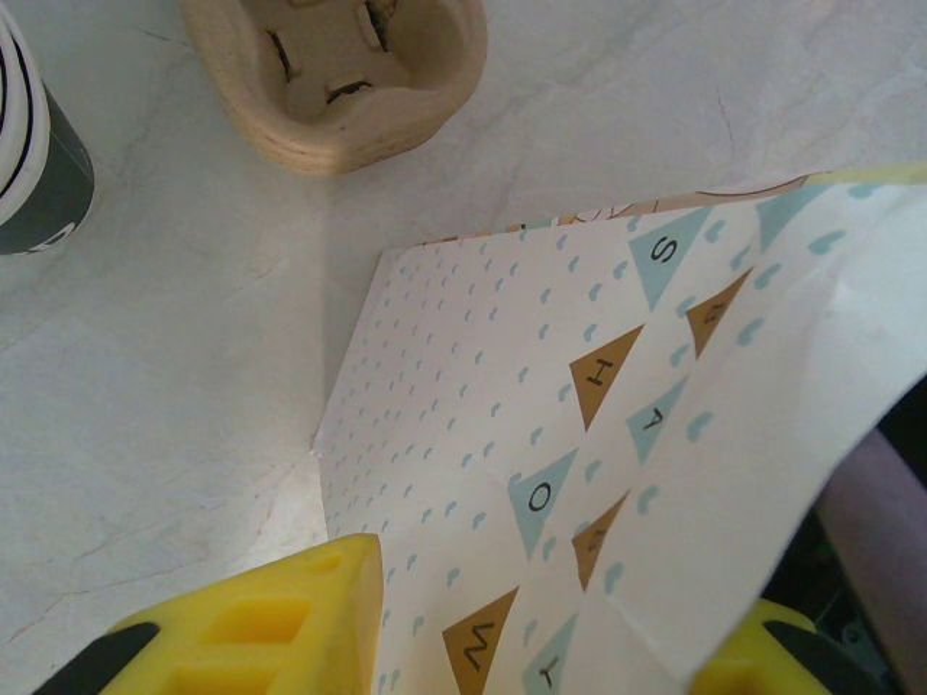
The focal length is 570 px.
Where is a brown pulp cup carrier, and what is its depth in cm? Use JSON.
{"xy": [336, 86], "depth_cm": 24.4}
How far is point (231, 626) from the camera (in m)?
0.068
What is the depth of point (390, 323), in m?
0.238
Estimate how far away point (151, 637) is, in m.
0.060
